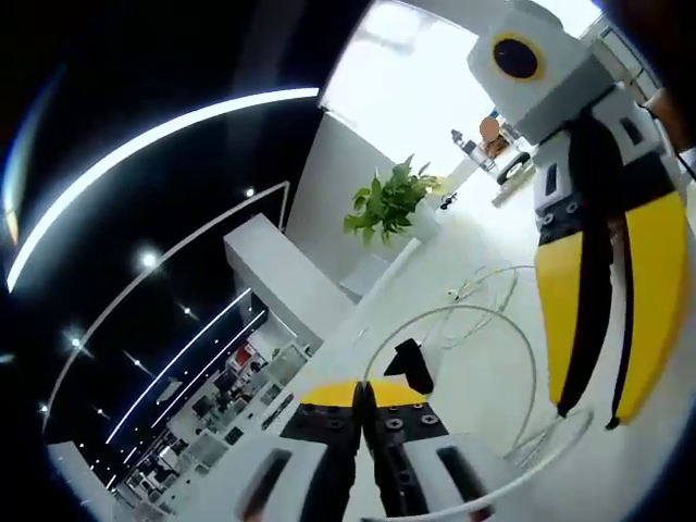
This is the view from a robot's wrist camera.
* **farther object (the point at (443,356) | the point at (176,276)):** the point at (176,276)
* **farther object (the point at (263,291) | the point at (454,92)):** the point at (263,291)
* **farther object (the point at (320,429) | the point at (388,137)):** the point at (388,137)
* **direct distance the point at (176,276)–the point at (362,179):** 3.0 m
* **sensor-to-point at (362,179) distance:** 2.6 m
* **distance from the point at (263,291) to the point at (443,356):** 3.0 m
